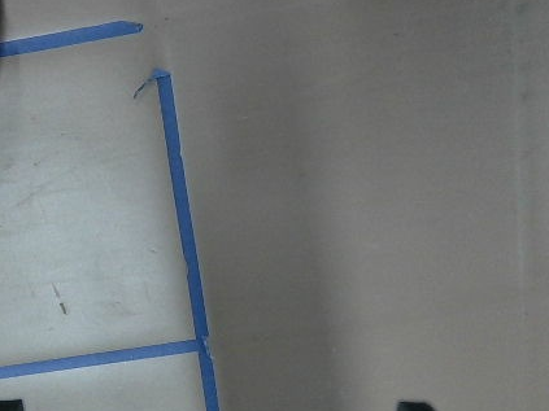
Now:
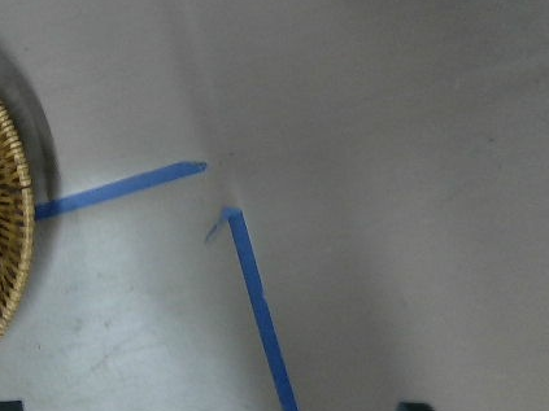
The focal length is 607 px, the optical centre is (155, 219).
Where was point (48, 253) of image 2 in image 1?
out of view
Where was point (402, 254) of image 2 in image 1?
[303, 129]
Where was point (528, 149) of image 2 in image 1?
[422, 48]
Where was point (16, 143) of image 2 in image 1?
out of view
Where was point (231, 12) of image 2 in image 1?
out of view
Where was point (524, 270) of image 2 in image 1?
[403, 155]
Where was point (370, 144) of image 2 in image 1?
[288, 25]
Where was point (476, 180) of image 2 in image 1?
[374, 70]
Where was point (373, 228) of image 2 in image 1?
[281, 103]
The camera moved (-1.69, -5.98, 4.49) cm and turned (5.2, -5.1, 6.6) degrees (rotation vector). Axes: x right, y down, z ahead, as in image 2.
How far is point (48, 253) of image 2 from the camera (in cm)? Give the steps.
In image 1: out of view, so can't triangulate
Depth by eye ≈ 39.2 cm
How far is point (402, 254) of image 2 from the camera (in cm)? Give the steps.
In image 1: (303, 129)
Lens distortion: small
Corrected for the turn = (303, 129) rotated by (-5.2, 5.1, -6.6) degrees = (351, 163)
Shift in y = 163 − 254 = -91 px
Pixels from centre = 163 − 219 = -56 px
Depth = (focal length × move down − pixels from centre × move ahead) ÷ shift = (607 × (-5.98) − (-56) × 4.49) ÷ (-91) = (-3629.86 − (-251.44)) ÷ (-91) = -3378.42 ÷ (-91) = 37.1 cm
